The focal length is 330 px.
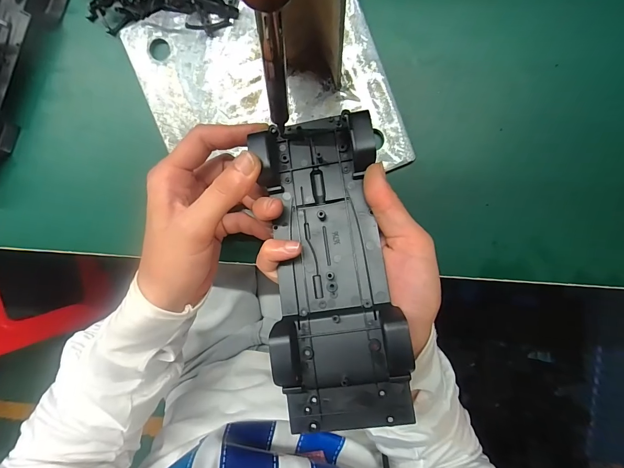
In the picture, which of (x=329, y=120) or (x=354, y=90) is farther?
(x=354, y=90)

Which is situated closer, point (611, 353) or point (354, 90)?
point (354, 90)

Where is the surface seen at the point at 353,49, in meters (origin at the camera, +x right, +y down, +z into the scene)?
(0.034, -0.151, 0.273)

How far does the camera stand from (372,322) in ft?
0.647

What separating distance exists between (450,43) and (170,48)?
0.779ft

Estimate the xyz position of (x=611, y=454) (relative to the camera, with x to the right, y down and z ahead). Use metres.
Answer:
(0.755, 0.556, 0.838)

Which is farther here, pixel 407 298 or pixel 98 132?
pixel 98 132

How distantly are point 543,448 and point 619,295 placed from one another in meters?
0.461

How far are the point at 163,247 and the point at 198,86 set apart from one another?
0.517 feet

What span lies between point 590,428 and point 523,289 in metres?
0.391

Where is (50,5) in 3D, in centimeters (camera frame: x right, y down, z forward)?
(-22.8, -19.9, 29.0)

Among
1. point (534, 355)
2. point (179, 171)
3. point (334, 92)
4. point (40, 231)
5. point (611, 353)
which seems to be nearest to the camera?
point (179, 171)

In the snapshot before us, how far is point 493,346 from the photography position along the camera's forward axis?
102.8 centimetres

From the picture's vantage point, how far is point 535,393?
91.7 cm

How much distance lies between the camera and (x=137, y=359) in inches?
9.67

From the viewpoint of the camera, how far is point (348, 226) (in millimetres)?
214

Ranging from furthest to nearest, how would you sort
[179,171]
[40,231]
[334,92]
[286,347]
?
[40,231], [334,92], [179,171], [286,347]

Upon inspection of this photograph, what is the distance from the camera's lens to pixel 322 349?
200 mm

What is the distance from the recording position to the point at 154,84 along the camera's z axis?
0.289 m

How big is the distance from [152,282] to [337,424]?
14.4 cm

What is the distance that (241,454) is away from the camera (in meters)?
0.258

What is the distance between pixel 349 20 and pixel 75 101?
0.838 ft

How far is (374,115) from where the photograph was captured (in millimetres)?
277
